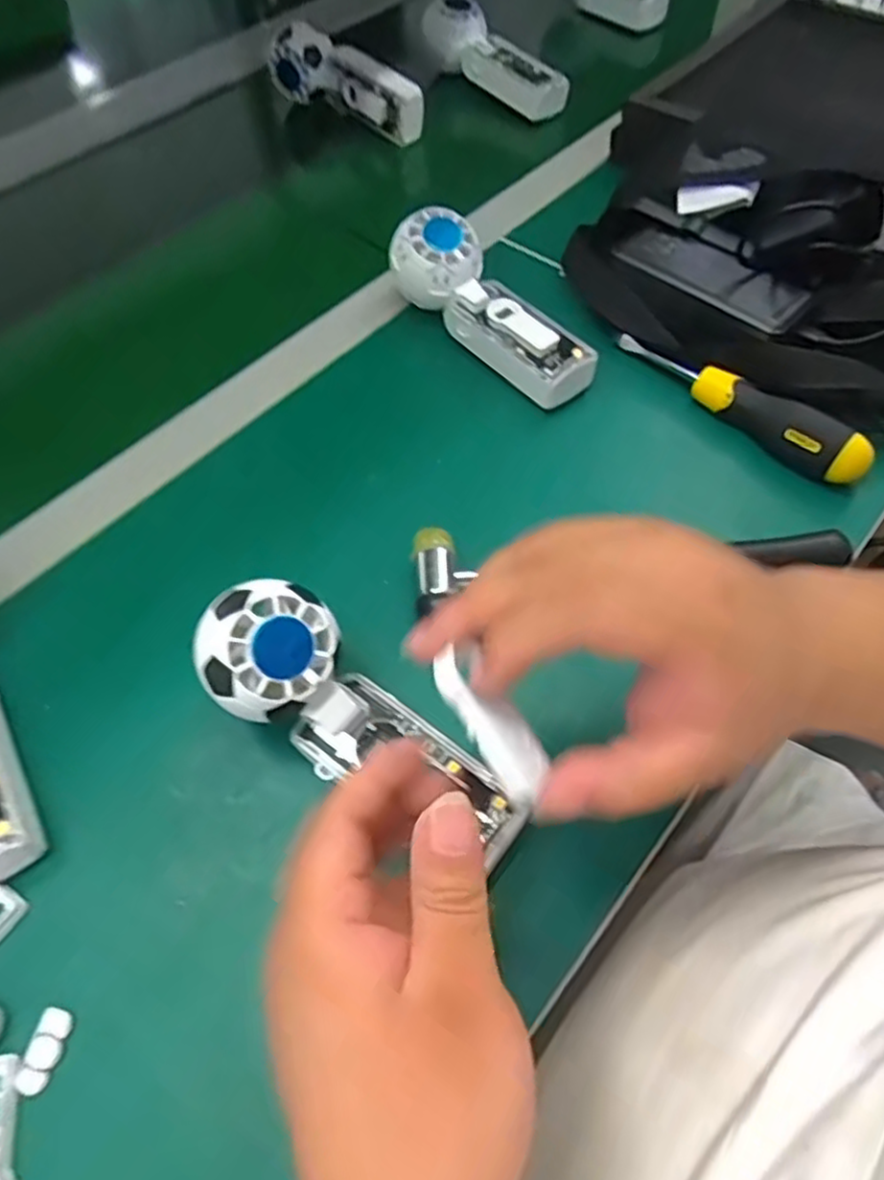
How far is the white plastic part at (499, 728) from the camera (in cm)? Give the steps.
Opposite edges: (440, 653), (537, 801)
Actual size ≈ 5.9 cm
Size in the image = √((537 - 440)² + (801 - 653)²) = 177 px
Focal length ≈ 710 px
Depth = focal length × actual size / size in the image = 710 × 5.9 / 177 = 23.7 cm
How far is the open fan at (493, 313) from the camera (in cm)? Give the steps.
Opposite edges: (399, 223), (572, 401)
Actual size ≈ 17.1 cm
Size in the image = √((572 - 399)² + (401 - 223)²) = 248 px
Depth = focal length × actual size / size in the image = 710 × 17.1 / 248 = 49.0 cm
